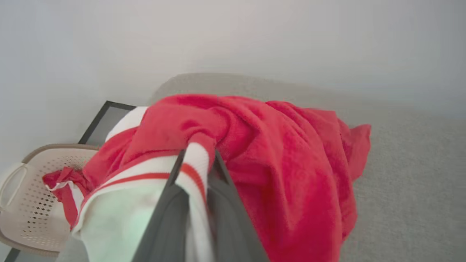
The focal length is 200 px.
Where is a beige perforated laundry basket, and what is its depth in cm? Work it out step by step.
Pixel: (29, 223)
Edge pixels: (21, 249), (55, 144)
Span in pixels = sqrt((55 - 21)^2 + (249 - 144)^2) = 110 px
True span: about 25.3 cm
Distance from the camera = focal length * true span / span in pixels = 200 * 25.3 / 110 = 46.0 cm
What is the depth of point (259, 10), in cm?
30.9
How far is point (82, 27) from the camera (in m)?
0.48
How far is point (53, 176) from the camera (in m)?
0.54
